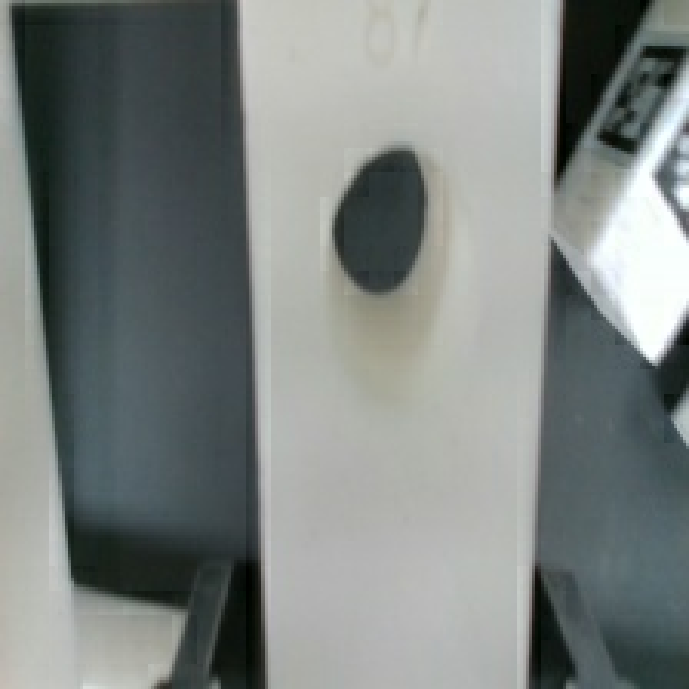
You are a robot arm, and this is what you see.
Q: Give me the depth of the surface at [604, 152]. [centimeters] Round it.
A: 14 centimeters
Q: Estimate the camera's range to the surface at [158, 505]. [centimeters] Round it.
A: 17 centimeters
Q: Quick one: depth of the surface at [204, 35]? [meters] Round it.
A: 0.15 meters
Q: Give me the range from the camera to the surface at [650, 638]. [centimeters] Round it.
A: 19 centimeters
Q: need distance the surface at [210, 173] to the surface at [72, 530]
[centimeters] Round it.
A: 9 centimeters
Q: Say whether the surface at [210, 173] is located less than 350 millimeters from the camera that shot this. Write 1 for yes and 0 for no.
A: 1
